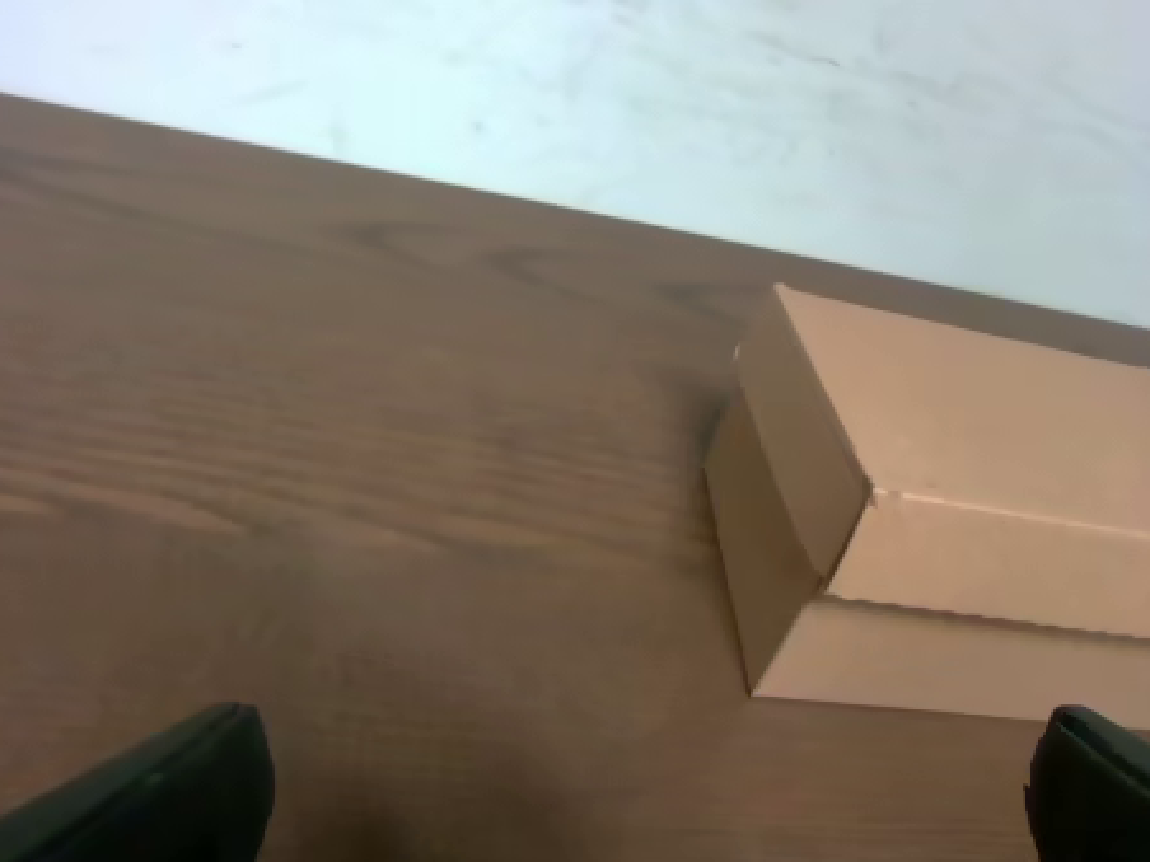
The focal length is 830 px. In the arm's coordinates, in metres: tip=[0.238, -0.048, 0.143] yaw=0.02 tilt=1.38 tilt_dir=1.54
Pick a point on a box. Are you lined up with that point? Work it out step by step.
Box: at (1013, 547)
Spot straight below the gripper: below the picture
Offset right in the picture: about 0.137 m
Offset up in the picture: about 0.132 m
Picture right, in the arm's axes = (cos(yaw), sin(yaw)) = (cos(0.02), sin(0.02)) = (1.000, 0.020)
Picture up, in the arm's axes = (-sin(yaw), cos(yaw)) = (-0.020, 1.000)
Move = offset right * picture right + offset up * picture up = 0.137 * (1.000, 0.020) + 0.132 * (-0.020, 1.000) = (0.134, 0.135) m
Target = tip + move = (0.238, -0.048) + (0.134, 0.135) = (0.372, 0.087) m
Distance to move = sqrt(0.134^2 + 0.135^2) = 0.190 m
Lined up (within 0.02 m)? 0.190 >= 0.02, so no
